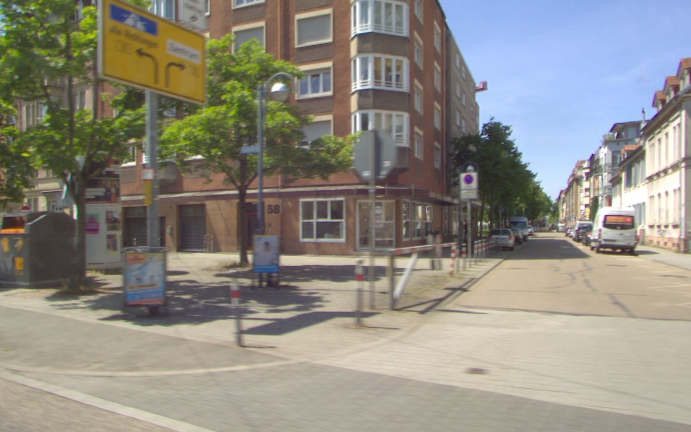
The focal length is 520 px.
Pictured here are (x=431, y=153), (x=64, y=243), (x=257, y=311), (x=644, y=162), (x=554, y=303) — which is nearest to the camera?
(x=257, y=311)

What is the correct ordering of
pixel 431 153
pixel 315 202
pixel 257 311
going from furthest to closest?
pixel 431 153, pixel 315 202, pixel 257 311

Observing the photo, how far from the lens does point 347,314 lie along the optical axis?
8770 mm

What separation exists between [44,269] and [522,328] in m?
10.7

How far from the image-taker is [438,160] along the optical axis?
3803 cm

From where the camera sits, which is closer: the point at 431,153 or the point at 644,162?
the point at 431,153

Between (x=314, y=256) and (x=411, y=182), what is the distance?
7731 millimetres

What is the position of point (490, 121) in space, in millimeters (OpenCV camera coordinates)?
(11733, -7409, 43360)

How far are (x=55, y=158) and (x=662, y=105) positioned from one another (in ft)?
130

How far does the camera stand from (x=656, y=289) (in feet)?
42.9

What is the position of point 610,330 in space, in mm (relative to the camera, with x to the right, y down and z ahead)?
(3937, 1650, 7950)

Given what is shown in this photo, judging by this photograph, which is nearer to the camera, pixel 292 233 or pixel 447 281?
pixel 447 281

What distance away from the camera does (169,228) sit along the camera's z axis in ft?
103

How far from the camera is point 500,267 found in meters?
20.2

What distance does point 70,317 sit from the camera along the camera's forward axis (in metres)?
8.32

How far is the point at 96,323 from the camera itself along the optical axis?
7.87m

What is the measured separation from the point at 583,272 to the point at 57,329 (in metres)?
15.9

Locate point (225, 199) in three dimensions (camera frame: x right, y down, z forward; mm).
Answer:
(-6983, -935, 29572)

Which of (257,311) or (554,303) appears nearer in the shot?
(257,311)

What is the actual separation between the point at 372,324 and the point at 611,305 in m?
5.19

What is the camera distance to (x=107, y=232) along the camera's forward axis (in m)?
15.4

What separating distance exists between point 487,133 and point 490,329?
121 ft

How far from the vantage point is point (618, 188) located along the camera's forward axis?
5588 cm
